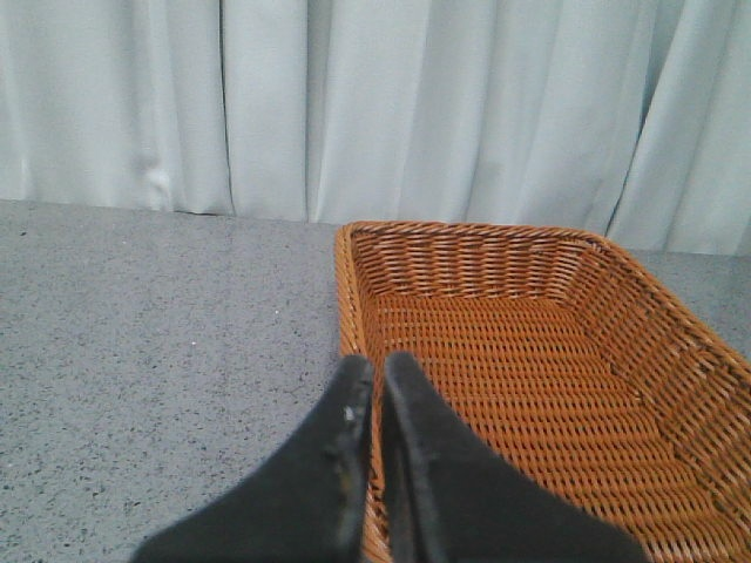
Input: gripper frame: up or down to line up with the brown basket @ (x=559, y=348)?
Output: down
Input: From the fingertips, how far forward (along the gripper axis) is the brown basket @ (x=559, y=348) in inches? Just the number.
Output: 11.4
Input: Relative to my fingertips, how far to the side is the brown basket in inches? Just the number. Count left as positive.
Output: -5.6
